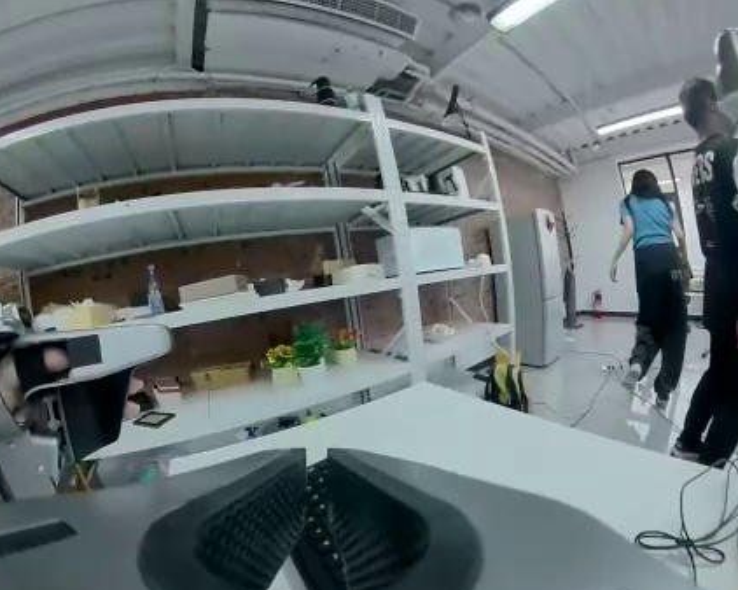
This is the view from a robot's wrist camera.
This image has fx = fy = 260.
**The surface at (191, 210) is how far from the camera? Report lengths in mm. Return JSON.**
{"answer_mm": 872}

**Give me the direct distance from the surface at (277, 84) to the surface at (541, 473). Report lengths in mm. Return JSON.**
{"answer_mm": 2283}

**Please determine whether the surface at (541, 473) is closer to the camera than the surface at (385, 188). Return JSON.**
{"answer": true}

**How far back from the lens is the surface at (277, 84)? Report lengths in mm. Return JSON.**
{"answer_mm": 1538}

